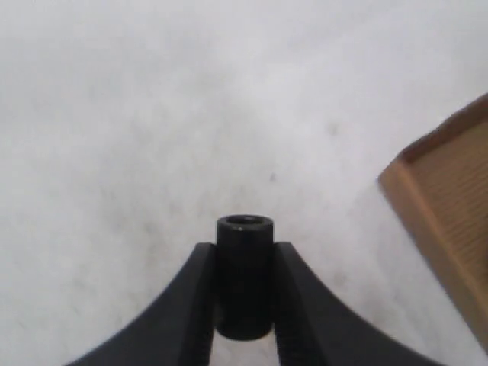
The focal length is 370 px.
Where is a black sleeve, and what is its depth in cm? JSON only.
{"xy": [244, 283], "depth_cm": 10.6}
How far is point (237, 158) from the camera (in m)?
0.273
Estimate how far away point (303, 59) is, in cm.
28.4
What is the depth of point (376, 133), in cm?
27.3
